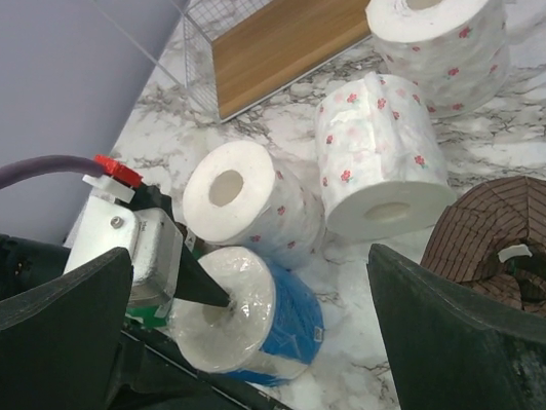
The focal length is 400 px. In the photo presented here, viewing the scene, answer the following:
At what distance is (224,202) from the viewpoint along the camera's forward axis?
38.8 centimetres

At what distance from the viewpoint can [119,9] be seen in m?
0.79

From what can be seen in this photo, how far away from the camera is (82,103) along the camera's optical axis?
75.8cm

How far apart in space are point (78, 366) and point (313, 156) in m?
0.42

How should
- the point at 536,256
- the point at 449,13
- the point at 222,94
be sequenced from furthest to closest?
the point at 222,94 → the point at 449,13 → the point at 536,256

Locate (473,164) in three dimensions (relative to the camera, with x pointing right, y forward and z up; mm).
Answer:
(193, 389, 38)

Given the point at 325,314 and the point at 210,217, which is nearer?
the point at 210,217

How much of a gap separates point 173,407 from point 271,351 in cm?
20.1

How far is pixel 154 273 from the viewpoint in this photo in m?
0.17

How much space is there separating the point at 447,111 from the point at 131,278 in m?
0.37

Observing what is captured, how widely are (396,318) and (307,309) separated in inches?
10.35

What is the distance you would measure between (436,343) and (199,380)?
0.42 metres

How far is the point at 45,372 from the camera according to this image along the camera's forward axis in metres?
0.09

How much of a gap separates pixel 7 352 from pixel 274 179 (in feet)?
0.96

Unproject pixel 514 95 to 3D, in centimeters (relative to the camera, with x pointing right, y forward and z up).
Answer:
(23.7, 39.6, 10.8)

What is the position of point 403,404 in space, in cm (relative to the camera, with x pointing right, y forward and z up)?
(3.6, 11.2, -5.6)

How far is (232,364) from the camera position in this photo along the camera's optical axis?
31.7cm

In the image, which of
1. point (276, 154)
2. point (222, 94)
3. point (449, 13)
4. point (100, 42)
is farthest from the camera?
point (100, 42)

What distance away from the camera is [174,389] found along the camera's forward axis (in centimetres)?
28.3

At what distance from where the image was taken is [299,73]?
0.56 meters

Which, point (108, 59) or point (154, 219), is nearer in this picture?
point (154, 219)

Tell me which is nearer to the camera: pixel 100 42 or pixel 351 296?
pixel 351 296

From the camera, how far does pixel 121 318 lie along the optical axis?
0.446 feet
